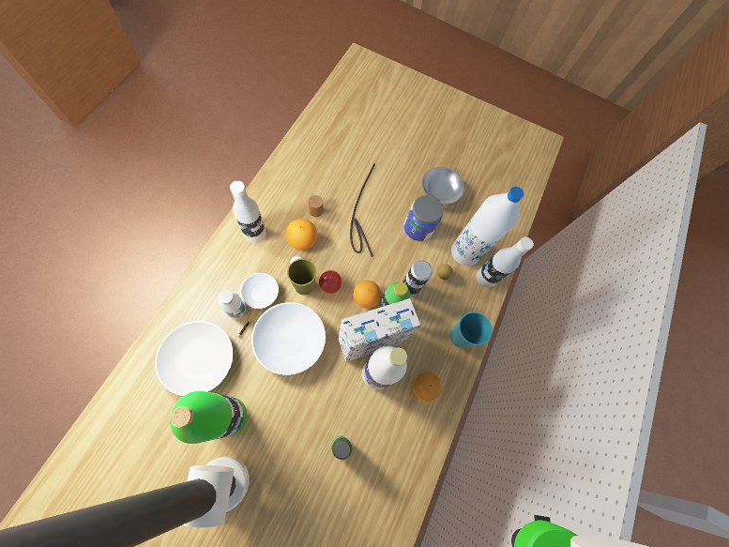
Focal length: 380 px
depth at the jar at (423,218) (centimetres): 98.9
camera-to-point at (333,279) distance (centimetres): 97.0
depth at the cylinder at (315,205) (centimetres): 104.2
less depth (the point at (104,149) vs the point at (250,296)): point at (250,296)
